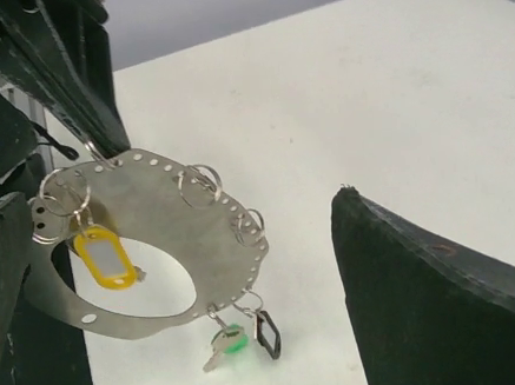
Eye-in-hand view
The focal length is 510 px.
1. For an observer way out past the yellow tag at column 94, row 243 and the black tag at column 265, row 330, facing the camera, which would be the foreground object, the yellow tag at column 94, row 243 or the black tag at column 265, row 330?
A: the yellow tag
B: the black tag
B
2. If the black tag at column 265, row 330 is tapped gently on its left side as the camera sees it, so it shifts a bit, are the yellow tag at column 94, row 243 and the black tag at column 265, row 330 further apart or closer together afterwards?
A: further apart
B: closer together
A
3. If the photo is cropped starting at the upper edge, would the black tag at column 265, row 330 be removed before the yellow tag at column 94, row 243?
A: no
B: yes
A
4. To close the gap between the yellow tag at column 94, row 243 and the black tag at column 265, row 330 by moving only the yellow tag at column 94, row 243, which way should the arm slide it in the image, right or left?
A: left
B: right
B
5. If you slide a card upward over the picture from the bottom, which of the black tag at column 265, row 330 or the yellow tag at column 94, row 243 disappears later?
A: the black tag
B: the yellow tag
B
